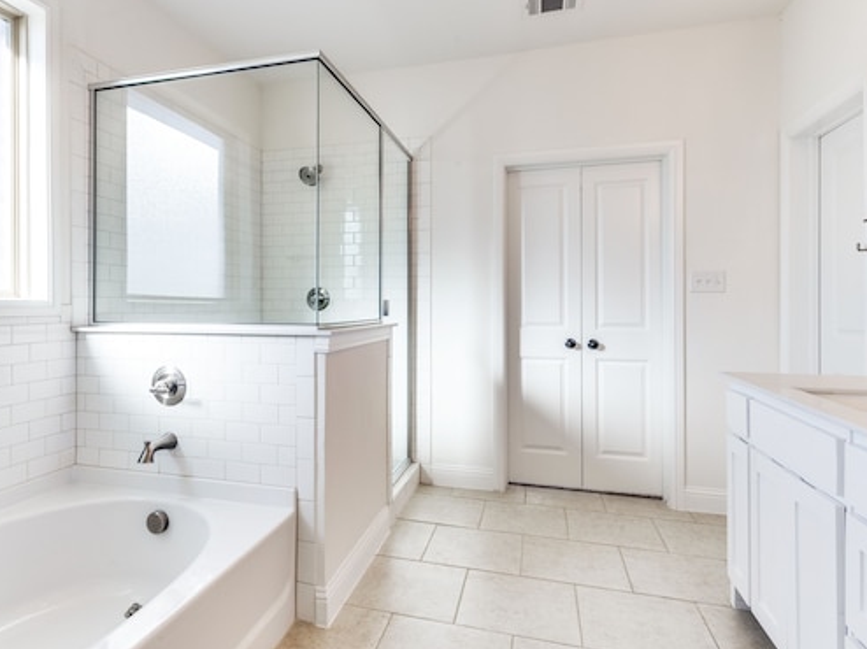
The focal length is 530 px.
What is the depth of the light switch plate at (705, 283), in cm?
280.3
